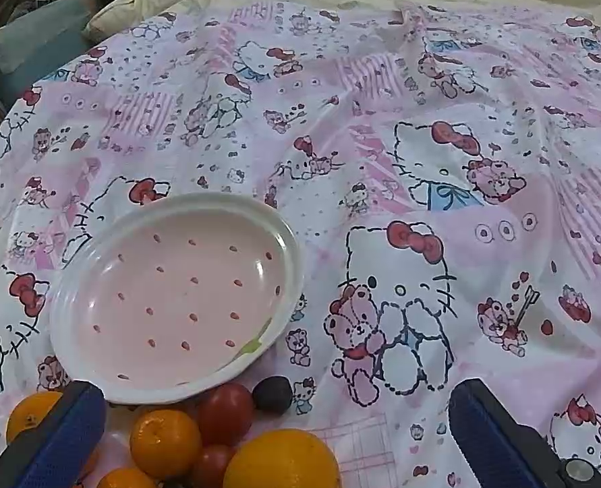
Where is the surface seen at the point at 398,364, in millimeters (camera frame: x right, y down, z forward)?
(60, 72, 240)

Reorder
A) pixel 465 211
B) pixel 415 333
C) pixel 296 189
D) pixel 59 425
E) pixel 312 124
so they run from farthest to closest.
pixel 312 124
pixel 296 189
pixel 465 211
pixel 415 333
pixel 59 425

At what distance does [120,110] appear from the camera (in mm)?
510

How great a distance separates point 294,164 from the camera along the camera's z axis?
1.319 ft

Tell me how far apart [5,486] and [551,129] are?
0.47 metres

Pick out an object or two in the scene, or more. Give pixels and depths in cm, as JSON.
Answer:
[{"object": "pink cloth", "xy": [498, 222], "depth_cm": 31.0}]

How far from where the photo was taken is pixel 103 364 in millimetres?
259

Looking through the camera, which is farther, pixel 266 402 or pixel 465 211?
pixel 465 211

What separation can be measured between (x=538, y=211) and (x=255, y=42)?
1.710 feet

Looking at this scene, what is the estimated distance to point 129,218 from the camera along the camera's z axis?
0.35m

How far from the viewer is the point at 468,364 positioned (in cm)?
23.9

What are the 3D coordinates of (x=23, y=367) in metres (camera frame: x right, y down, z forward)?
(-0.210, 0.091, 0.255)

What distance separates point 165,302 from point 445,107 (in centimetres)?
35.3

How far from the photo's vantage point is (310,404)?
9.23 inches

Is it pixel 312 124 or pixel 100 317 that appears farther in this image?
pixel 312 124

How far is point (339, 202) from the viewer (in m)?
0.36

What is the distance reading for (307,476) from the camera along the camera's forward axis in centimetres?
16.5

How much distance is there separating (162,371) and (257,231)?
0.437ft
